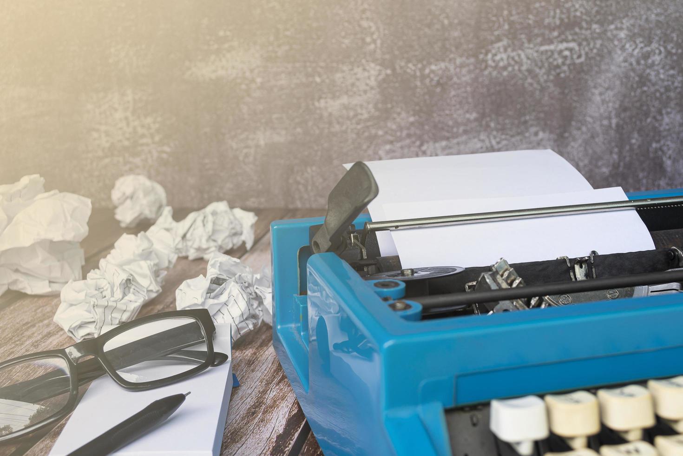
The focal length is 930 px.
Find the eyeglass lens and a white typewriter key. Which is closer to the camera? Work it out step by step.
Eyeglass lens: at (157, 350), depth ≈ 40.1 cm
White typewriter key: at (574, 416), depth ≈ 26.9 cm
Comparison: 26.9 < 40.1
Closer: white typewriter key
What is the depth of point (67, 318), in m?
0.472
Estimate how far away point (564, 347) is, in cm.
28.6
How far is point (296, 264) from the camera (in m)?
0.420
